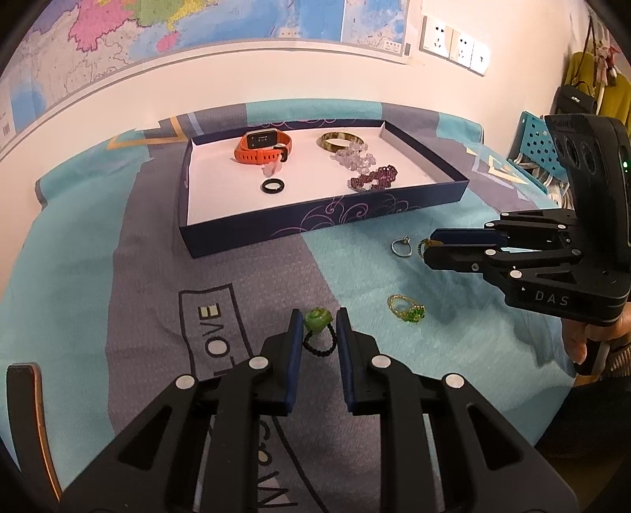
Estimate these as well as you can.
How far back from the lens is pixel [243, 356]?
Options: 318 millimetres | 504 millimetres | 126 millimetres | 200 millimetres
126 millimetres

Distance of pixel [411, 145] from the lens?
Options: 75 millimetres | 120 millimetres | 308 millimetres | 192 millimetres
308 millimetres

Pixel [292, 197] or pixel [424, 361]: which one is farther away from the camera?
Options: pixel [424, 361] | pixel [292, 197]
pixel [292, 197]

